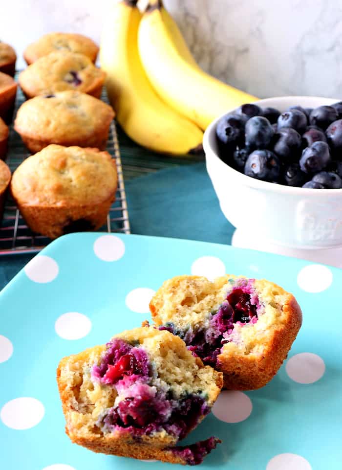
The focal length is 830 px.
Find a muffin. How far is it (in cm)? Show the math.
Location: (138, 396)
Edge pixels: (58, 387), (211, 405)
Apparent size = sqrt((211 - 58)^2 + (405 - 387)^2) = 154 px
Real size ≈ 6.7 cm
Distance = focal length * real size / apparent size = 830 * 6.7 / 154 = 36.1 cm
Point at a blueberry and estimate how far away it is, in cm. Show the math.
Location: (263, 166)
Edge pixels: (246, 161), (279, 170)
Apparent size = sqrt((279 - 246)^2 + (170 - 161)^2) = 34 px
Real size ≈ 1.8 cm
Distance = focal length * real size / apparent size = 830 * 1.8 / 34 = 43.9 cm
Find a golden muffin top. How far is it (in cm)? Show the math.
Location: (65, 177)
Edge pixels: (11, 182), (116, 173)
Apparent size = sqrt((116 - 11)^2 + (182 - 173)^2) = 105 px
Real size ≈ 6.3 cm
Distance = focal length * real size / apparent size = 830 * 6.3 / 105 = 49.8 cm
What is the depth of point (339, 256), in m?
0.474
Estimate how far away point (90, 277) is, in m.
0.446
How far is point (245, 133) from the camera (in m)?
0.453
